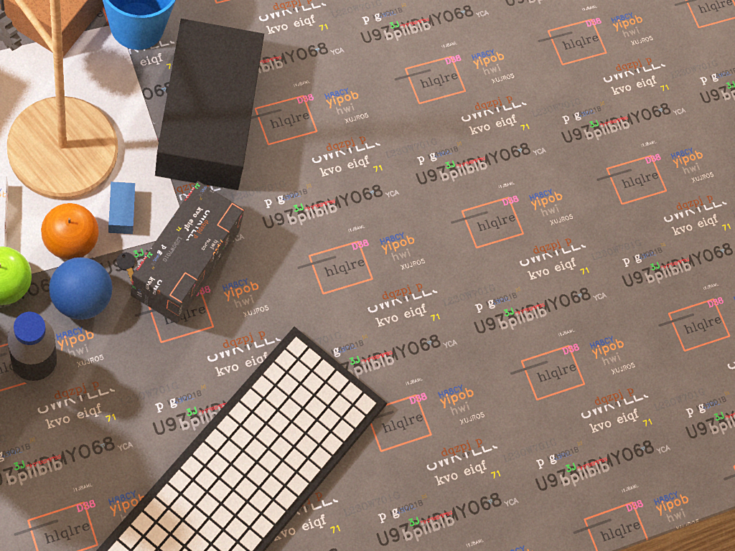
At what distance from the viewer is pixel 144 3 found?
1.792m

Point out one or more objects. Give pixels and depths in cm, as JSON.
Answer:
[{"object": "box", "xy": [209, 104], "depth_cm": 169.6}, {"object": "block", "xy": [121, 207], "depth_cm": 168.7}]

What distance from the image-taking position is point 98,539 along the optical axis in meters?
1.597

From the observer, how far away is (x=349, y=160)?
1777mm

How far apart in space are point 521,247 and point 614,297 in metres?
0.118

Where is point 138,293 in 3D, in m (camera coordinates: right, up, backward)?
(-0.242, -0.019, -1.662)

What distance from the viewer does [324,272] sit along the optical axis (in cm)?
172.9

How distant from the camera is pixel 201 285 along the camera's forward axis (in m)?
1.689

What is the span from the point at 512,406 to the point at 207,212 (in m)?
0.392

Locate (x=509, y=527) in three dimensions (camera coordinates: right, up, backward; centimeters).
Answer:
(15.0, -26.8, -166.9)

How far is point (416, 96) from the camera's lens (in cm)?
181.6

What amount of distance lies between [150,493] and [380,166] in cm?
45.3

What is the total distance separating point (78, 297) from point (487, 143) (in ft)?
1.669

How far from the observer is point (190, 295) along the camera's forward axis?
5.425ft

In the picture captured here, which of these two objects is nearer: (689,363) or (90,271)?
(90,271)

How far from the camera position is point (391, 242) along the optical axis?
1753mm
